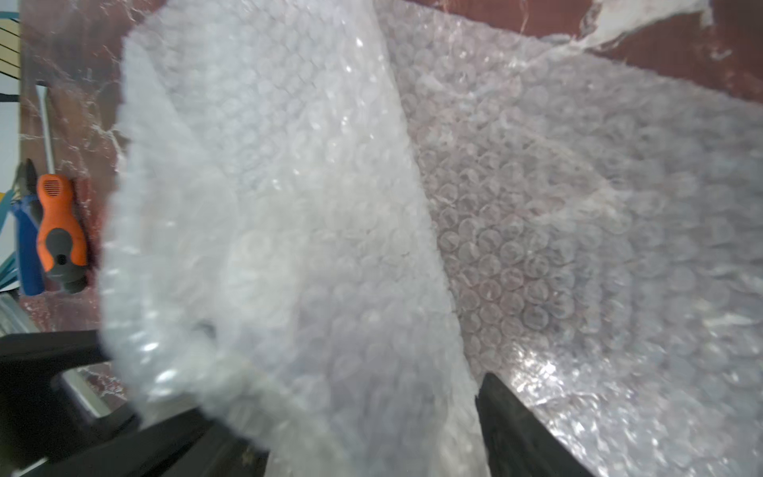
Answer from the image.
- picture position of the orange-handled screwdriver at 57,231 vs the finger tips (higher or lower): higher
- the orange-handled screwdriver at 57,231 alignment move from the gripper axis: left by 308 millimetres; down by 25 millimetres
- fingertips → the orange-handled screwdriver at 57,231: 351 millimetres
